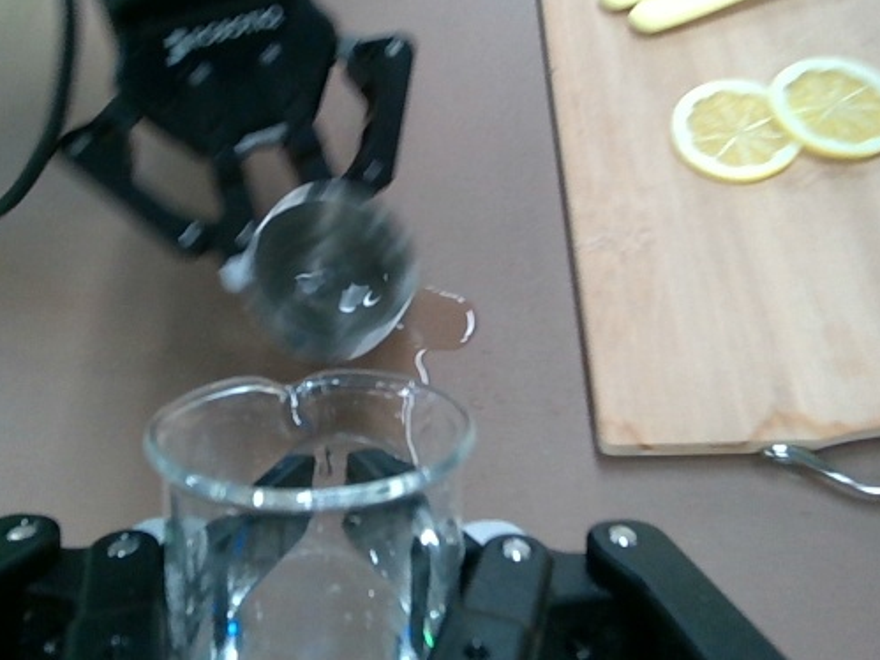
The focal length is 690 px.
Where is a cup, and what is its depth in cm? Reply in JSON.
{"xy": [314, 544], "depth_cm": 10.5}
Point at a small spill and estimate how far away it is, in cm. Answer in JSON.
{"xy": [440, 323], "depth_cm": 33.1}
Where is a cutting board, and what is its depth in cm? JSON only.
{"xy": [760, 315], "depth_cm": 28.0}
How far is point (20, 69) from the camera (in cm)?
51.2
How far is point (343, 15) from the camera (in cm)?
46.0
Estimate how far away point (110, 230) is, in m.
0.409
